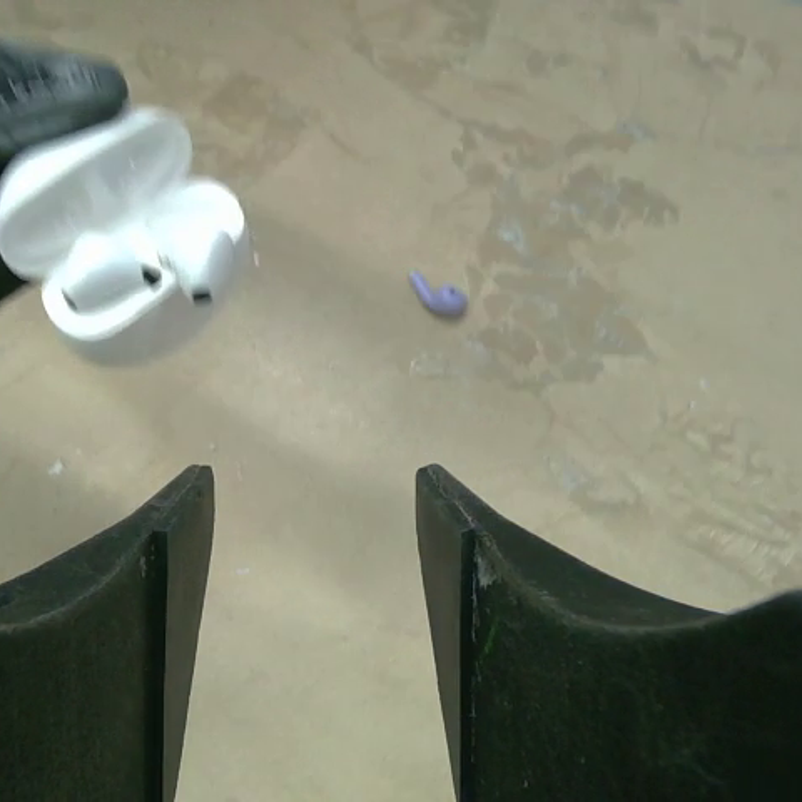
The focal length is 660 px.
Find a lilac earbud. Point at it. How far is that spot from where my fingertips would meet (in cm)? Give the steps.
Where the fingertips would meet: pixel (315, 479), depth ≈ 15.0 cm
Lilac earbud: pixel (445, 301), depth ≈ 33.1 cm
Forward = object depth - fingertip depth = 33.1 - 15.0 = 18.1 cm
Right of the fingertips ≈ 6.4 cm
Down from the fingertips ≈ -7.0 cm
Total distance = √(forward² + right² + down²) = √(18.1² + 6.4² + (-7.0)²) = 20.4 cm
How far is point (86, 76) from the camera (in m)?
0.131
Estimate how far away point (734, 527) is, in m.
0.286
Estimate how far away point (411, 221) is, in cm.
36.2
